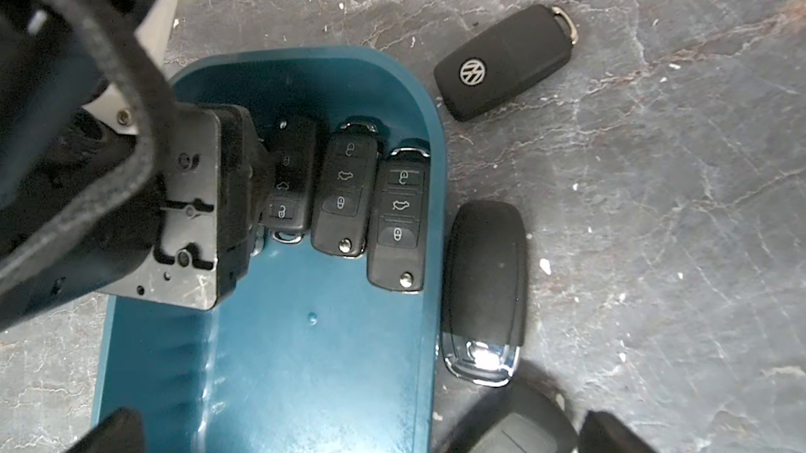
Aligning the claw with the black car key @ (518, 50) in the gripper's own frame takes 7.2cm right and 3.9cm up.
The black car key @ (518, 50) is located 18.0cm from the end effector's fingertips.
